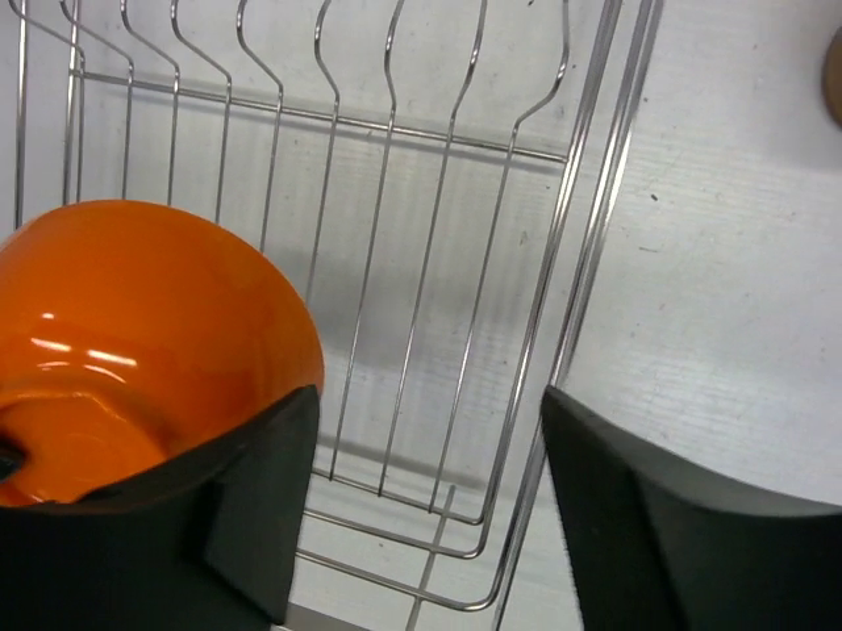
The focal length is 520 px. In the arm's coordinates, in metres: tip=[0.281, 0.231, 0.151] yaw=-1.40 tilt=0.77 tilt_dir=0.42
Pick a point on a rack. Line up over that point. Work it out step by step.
Rack: at (141, 62)
Where the gripper would land: (489, 323)
Offset right in the picture ~ -0.207 m
Offset up in the picture ~ 0.150 m
Picture right, in the arm's axes = (cos(yaw), sin(yaw)) = (cos(-1.40), sin(-1.40)) = (0.170, -0.985)
Picture up, in the arm's axes = (-sin(yaw), cos(yaw)) = (0.985, 0.170)
Move = offset right * picture right + offset up * picture up = -0.207 * (0.170, -0.985) + 0.150 * (0.985, 0.170) = (0.113, 0.229) m
Goal = tip + move = (0.281, 0.231) + (0.113, 0.229) = (0.394, 0.460) m
Length of the move = sqrt(0.113**2 + 0.229**2) = 0.255 m
Already lined up (within 0.02 m)? 0.255 >= 0.02, so no
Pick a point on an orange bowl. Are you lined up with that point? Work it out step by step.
Orange bowl: at (153, 331)
Where the gripper would land: (489, 323)
Offset right in the picture ~ -0.065 m
Offset up in the picture ~ 0.017 m
Picture right, in the arm's axes = (cos(yaw), sin(yaw)) = (cos(-1.40), sin(-1.40)) = (0.170, -0.985)
Picture up, in the arm's axes = (-sin(yaw), cos(yaw)) = (0.985, 0.170)
Move = offset right * picture right + offset up * picture up = -0.065 * (0.170, -0.985) + 0.017 * (0.985, 0.170) = (0.006, 0.067) m
Goal = tip + move = (0.281, 0.231) + (0.006, 0.067) = (0.287, 0.298) m
Length of the move = sqrt(0.006**2 + 0.067**2) = 0.067 m
Lined up (within 0.02 m)? 0.067 >= 0.02, so no
